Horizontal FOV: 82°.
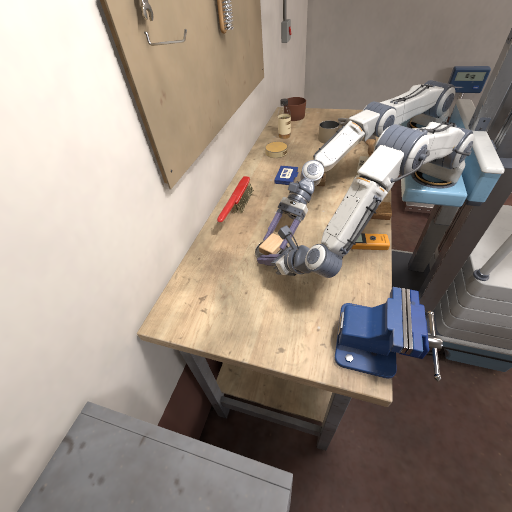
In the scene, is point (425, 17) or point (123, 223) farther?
point (425, 17)

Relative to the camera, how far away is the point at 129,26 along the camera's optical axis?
0.550 metres

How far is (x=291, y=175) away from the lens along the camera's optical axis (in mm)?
1171

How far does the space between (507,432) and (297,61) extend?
2.392 m

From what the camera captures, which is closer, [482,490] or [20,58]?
[20,58]

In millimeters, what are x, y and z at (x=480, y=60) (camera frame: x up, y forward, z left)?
(1333, 2000, -1530)

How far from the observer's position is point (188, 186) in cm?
89.8

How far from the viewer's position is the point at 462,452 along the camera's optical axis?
124.5cm

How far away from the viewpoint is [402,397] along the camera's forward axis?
1409 mm

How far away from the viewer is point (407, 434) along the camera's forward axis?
1305 millimetres

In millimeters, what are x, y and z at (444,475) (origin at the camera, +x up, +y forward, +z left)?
(-896, 1198, -770)

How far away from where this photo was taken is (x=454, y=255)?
1.129 metres

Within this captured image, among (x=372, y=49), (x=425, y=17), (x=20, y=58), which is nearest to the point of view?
(x=20, y=58)

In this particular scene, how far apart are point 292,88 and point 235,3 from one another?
1171mm

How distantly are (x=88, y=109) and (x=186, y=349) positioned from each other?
1.808ft

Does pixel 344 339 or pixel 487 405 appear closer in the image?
pixel 344 339

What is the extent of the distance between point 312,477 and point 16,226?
1385 mm

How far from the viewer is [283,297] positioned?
79.8cm

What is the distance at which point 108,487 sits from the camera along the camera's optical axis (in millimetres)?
525

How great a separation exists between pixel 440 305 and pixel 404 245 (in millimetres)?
764

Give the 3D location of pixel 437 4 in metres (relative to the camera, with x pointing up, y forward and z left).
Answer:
(1.602, 1.869, -1.156)

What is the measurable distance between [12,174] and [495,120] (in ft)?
4.077

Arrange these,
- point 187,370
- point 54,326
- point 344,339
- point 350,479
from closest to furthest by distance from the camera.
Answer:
point 54,326, point 344,339, point 187,370, point 350,479
